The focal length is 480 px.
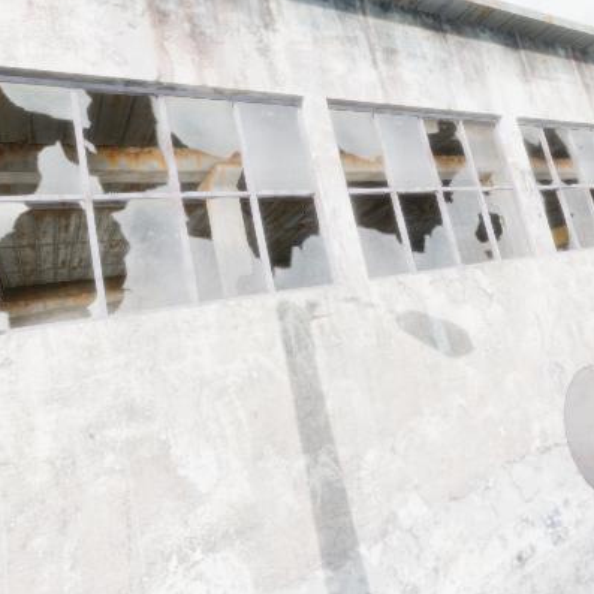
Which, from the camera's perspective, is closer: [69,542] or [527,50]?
[69,542]

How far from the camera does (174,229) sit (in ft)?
58.4

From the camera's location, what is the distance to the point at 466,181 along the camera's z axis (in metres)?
19.3

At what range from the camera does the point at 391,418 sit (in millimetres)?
5910

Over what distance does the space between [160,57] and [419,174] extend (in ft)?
23.9

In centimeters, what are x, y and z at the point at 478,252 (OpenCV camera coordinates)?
(1138, -290, 2927)

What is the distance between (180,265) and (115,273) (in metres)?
2.81

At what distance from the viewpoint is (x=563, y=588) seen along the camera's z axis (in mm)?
6584

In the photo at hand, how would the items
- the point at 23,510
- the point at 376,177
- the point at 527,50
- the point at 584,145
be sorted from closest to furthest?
1. the point at 23,510
2. the point at 527,50
3. the point at 376,177
4. the point at 584,145

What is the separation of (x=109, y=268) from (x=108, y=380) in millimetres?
17758

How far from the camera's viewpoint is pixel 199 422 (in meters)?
4.92

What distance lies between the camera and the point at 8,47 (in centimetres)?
478

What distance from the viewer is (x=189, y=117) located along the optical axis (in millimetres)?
10051

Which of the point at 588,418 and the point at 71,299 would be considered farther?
the point at 71,299

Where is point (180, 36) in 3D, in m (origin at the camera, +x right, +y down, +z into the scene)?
(-1.40, -3.16, 5.65)

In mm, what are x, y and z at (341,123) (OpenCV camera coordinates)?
(955, -3670, 9765)

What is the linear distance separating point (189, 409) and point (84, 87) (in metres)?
3.63

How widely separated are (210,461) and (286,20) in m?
5.73

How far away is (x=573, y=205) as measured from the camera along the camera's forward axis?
29.4 meters

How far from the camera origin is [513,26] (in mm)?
8696

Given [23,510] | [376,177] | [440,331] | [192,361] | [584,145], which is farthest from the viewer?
[584,145]

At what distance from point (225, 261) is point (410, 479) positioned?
15.4 ft

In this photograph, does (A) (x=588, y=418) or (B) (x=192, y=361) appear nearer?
(B) (x=192, y=361)
